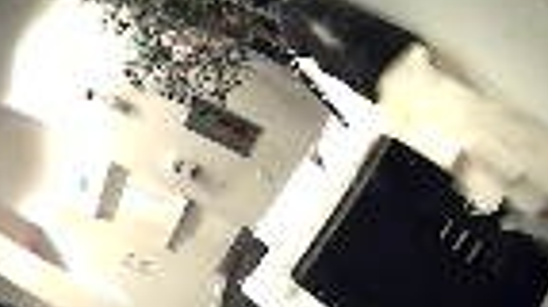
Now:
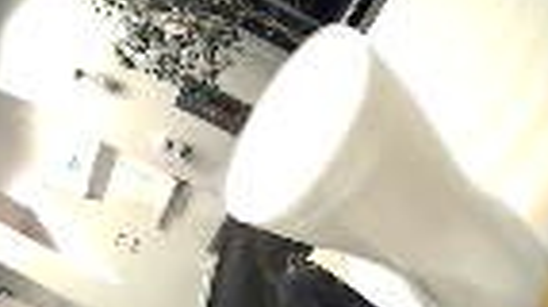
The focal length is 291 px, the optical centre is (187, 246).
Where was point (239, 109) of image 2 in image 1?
[248, 130]
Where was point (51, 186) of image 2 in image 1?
[61, 205]
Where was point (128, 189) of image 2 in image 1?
[138, 210]
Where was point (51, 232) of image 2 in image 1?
[60, 251]
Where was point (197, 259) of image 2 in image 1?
[205, 282]
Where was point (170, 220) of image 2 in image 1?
[180, 242]
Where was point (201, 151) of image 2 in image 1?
[210, 172]
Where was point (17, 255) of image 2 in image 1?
[25, 273]
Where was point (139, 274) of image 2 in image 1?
[148, 296]
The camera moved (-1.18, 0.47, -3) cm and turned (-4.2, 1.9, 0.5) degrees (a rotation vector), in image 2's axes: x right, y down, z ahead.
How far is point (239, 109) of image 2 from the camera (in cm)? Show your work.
In image 1: (248, 130)
Lens distortion: too large to triangulate
Depth ≈ 286.9 cm
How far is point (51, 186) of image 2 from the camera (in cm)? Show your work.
In image 1: (61, 205)
Lens distortion: too large to triangulate
Depth ≈ 403.0 cm
